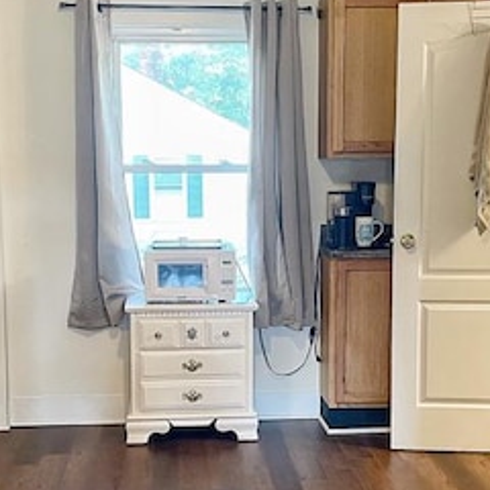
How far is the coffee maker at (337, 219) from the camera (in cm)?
470.7
